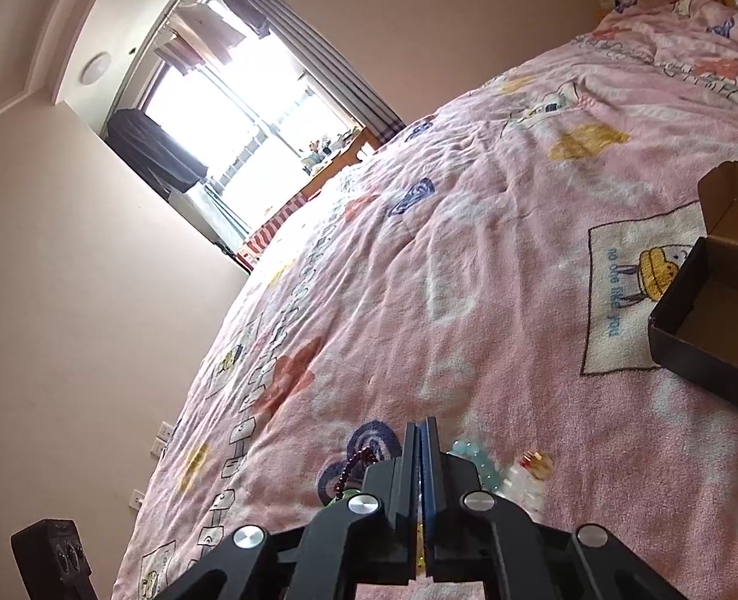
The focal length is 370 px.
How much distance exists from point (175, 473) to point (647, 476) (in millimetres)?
852

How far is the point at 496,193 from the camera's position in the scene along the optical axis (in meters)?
0.510

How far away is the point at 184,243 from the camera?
2050 millimetres

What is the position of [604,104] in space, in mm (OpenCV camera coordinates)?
(390, -358, 471)

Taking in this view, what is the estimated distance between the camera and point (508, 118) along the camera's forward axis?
71.2cm

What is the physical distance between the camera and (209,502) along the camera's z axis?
1.635ft

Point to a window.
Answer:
(234, 113)

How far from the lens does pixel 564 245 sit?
1.100 ft

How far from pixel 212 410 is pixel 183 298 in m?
1.418

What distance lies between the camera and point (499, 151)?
23.53 inches

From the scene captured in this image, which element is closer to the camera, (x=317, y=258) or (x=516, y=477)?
(x=516, y=477)

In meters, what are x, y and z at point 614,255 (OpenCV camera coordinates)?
(0.220, -0.046, 0.277)

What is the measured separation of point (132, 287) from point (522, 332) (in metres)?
2.014

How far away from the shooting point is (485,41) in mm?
1374

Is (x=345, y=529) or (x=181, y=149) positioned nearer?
(x=345, y=529)

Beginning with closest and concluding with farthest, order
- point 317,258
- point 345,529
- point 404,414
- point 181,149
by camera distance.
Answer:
point 345,529 → point 404,414 → point 317,258 → point 181,149

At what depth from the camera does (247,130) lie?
8.734ft

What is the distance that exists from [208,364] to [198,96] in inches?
101.98
